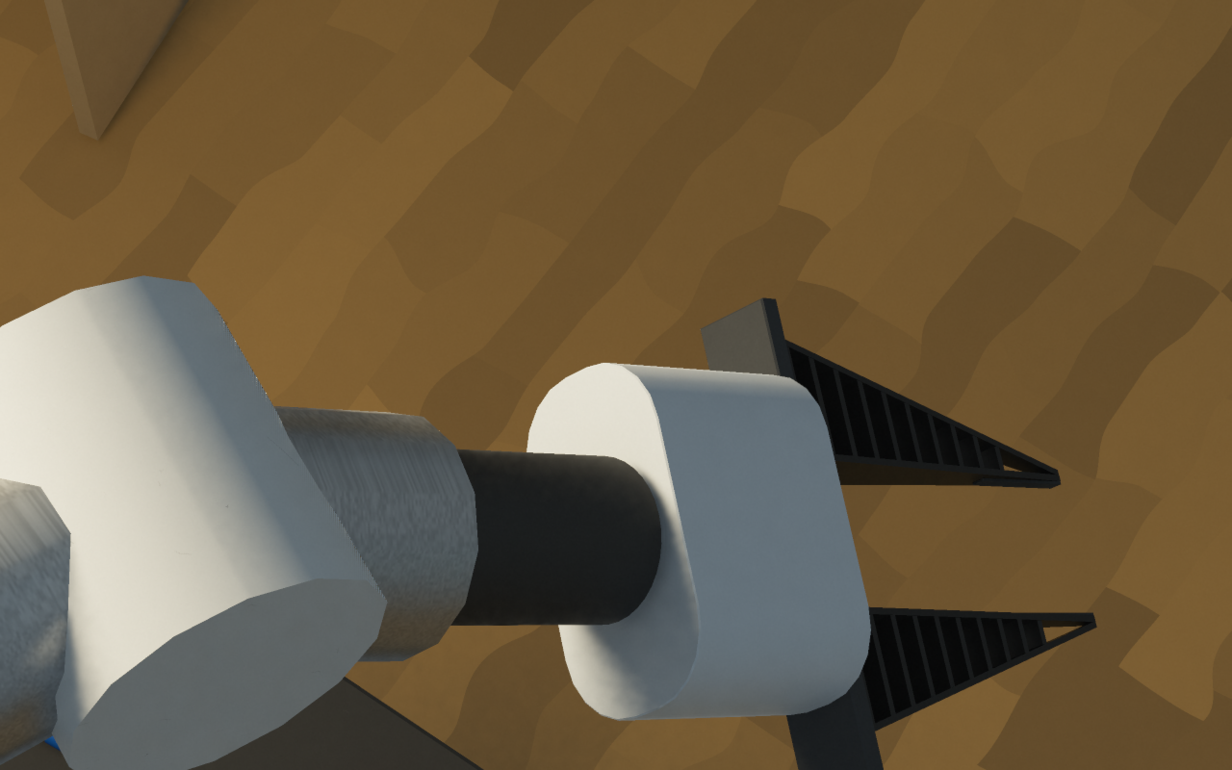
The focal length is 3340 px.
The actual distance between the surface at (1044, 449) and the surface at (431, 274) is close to 0.4 m.
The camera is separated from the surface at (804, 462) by 0.8 m.
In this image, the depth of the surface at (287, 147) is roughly 2.2 m.
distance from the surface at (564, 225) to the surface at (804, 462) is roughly 1.4 m
